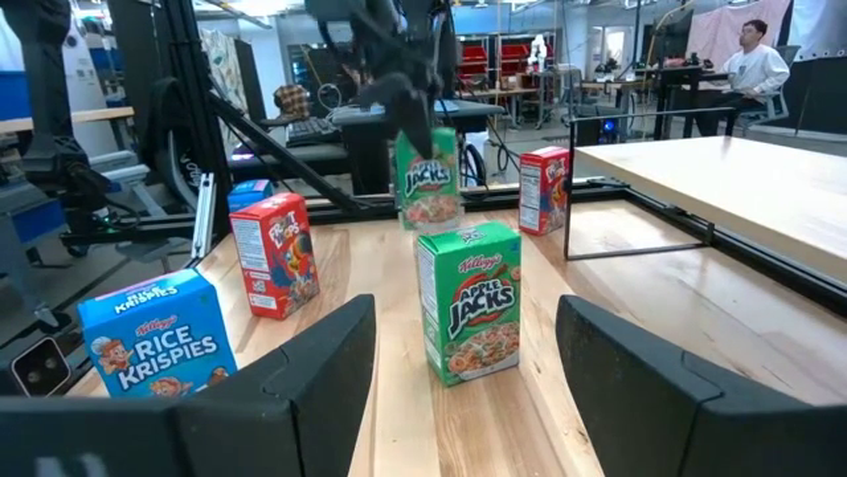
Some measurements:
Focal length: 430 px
In the photo, is the green cereal box at pixel 469,257 further right or further left than the blue cereal box at pixel 156,345?
right
From the camera's point of view, does the blue cereal box at pixel 156,345 need to move closer or farther to get to the red box at pixel 271,236?
farther
Image question: is the blue cereal box at pixel 156,345 up or down from the green cereal box at pixel 469,257?
down
The red box at pixel 271,236 is the target. Which way does the green cereal box at pixel 469,257 have to move in the image to reach it, right or left?
left
To bring the red box at pixel 271,236 over to the blue cereal box at pixel 156,345, does the robot need to move it down or up in the image?
down
